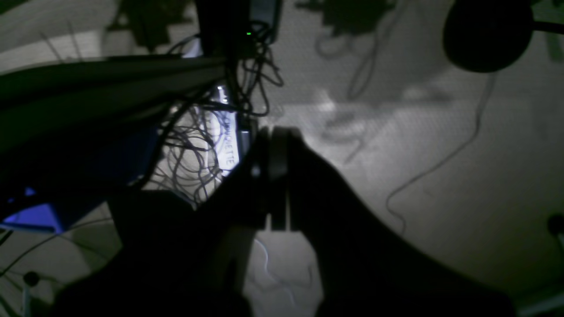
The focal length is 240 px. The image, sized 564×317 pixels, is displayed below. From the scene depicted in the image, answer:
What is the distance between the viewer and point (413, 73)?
591 mm

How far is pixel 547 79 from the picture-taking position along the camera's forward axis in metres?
0.58

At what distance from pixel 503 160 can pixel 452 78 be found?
0.975 ft

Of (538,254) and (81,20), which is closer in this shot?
(81,20)

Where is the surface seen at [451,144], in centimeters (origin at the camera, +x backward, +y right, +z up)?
(-65.8, 46.2, 4.0)

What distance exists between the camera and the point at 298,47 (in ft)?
1.90

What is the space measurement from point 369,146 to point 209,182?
0.47 metres

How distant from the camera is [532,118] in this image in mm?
619

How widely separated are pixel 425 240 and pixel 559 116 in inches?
19.25

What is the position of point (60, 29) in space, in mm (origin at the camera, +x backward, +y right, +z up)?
(-561, -526, 307)

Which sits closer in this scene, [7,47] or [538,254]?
[7,47]

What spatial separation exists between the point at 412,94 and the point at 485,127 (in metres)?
0.22

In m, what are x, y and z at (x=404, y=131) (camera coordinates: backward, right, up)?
(-0.650, 0.328, 0.074)

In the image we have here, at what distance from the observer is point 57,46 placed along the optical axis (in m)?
0.58

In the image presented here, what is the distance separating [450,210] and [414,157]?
230 mm

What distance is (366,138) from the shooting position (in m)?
0.66

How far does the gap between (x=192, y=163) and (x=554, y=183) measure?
3.454ft

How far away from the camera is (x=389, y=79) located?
23.60 inches

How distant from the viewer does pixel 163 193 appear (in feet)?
2.36

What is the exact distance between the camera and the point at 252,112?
64.6 cm
